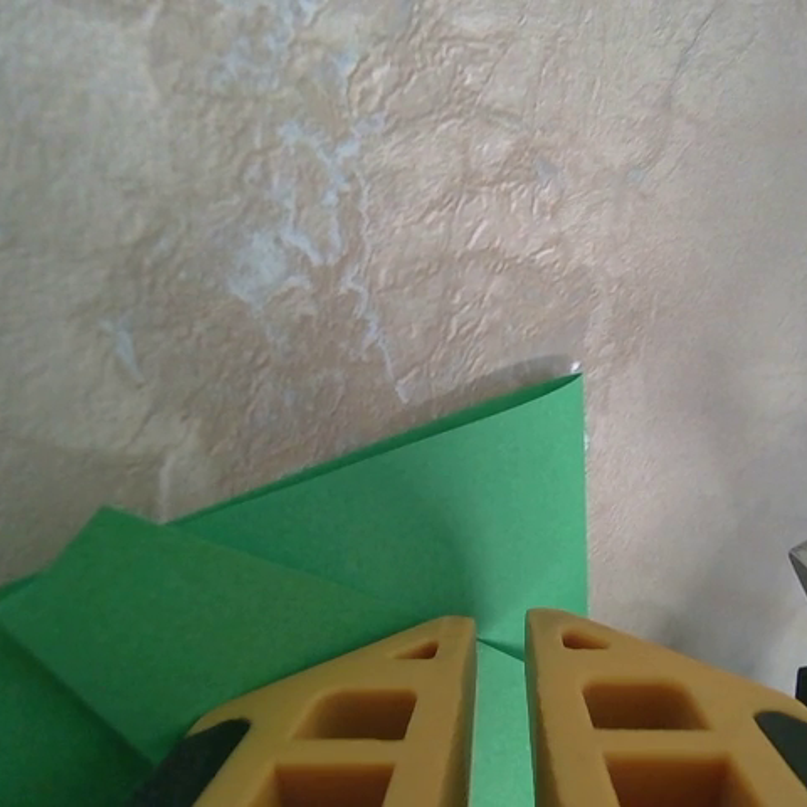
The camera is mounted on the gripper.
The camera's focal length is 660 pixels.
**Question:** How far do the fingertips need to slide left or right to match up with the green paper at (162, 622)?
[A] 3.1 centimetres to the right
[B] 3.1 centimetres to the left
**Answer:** [B]

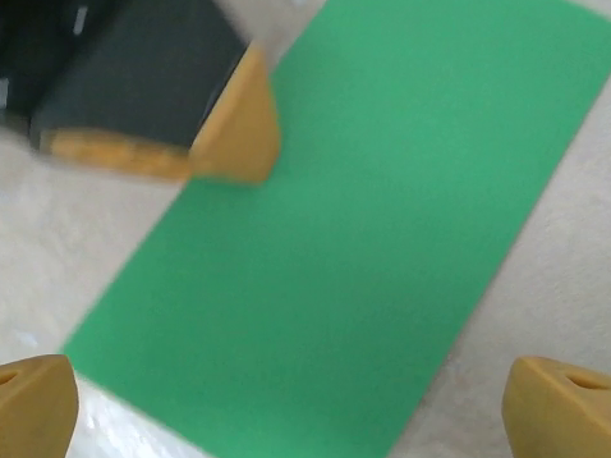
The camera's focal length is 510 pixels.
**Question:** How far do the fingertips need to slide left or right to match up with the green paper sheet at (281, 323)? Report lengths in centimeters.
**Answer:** 0.3 centimetres to the left

